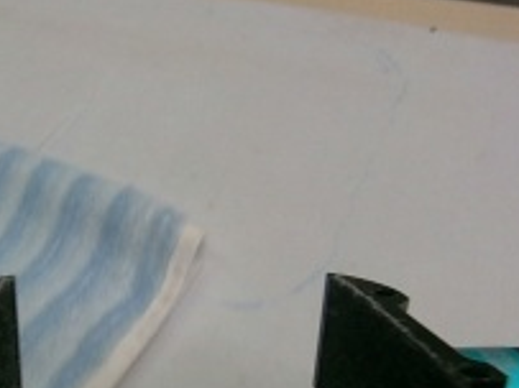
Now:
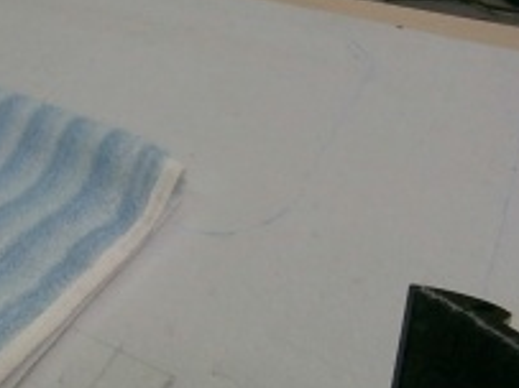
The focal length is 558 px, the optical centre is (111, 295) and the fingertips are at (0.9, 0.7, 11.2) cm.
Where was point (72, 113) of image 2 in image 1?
[76, 170]
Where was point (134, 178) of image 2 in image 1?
[148, 249]
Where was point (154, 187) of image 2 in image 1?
[171, 260]
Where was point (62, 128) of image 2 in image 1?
[66, 189]
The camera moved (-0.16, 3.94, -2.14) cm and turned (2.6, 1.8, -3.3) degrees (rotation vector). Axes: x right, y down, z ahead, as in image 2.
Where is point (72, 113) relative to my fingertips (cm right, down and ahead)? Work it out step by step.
Same point in image 1: (76, 170)
Lens distortion: small
Corrected for the turn = (76, 170) rotated by (-2.6, -1.8, 3.3) degrees = (65, 194)
Parallax in y = 194 - 113 = 81 px
Pixels from centre = 194 - 295 = -101 px
Depth = (focal length * move down - pixels from centre * move ahead) / parallax = (558 * 3.94 - (-101) * (-2.14)) / 81 = (2198.52 - 216.14) / 81 = 1982.38 / 81 = 24.5 cm
Right of the camera = (x - centre x) * depth / focal length = (72 - 111) * 24.5 / 558 = -1.7 cm
Down from the camera = (y - centre y) * depth / focal length = (113 - 295) * 24.5 / 558 = -8.0 cm
From the fingertips = (right, down, depth) - fingertips = (-1.7, -8.0, 24.5) - (0.9, 0.7, 11.2) = (-2.6, -8.7, 13.3) cm
Between the fingers? no
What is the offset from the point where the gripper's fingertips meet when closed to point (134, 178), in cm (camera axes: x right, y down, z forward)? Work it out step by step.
Same point in image 1: (148, 249)
Lens distortion: small
Corrected for the turn = (148, 249) rotated by (-2.6, -1.8, 3.3) degrees = (132, 276)
Parallax in y = 276 - 178 = 98 px
Pixels from centre = 276 - 295 = -19 px
Depth = (focal length * move down - pixels from centre * move ahead) / parallax = (558 * 3.94 - (-19) * (-2.14)) / 98 = (2198.52 - 40.66) / 98 = 2157.86 / 98 = 22.0 cm
Right of the camera = (x - centre x) * depth / focal length = (134 - 111) * 22.0 / 558 = 0.9 cm
Down from the camera = (y - centre y) * depth / focal length = (178 - 295) * 22.0 / 558 = -4.6 cm
From the fingertips = (right, down, depth) - fingertips = (0.9, -4.6, 22.0) - (0.9, 0.7, 11.2) = (0.0, -5.3, 10.8) cm
Between the fingers? no
